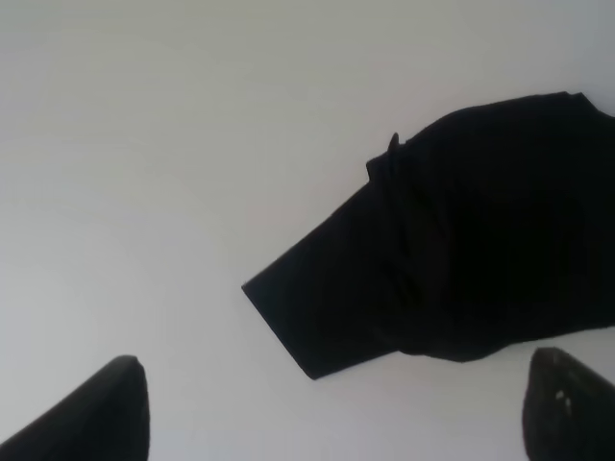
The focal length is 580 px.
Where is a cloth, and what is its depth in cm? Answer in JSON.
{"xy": [473, 249], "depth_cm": 41.5}
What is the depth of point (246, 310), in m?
0.406
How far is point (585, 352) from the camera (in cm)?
42.6
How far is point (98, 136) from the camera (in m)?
0.414
